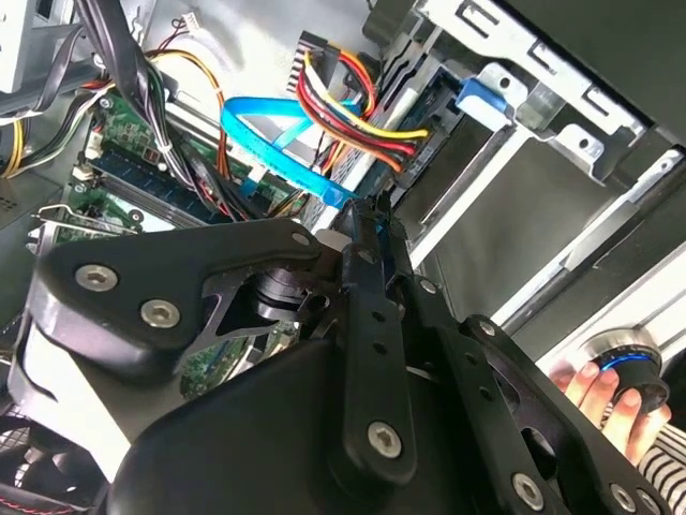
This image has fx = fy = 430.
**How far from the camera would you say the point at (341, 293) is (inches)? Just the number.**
3.9

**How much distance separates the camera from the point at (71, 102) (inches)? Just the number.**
11.3

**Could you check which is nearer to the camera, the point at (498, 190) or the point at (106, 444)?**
point at (106, 444)

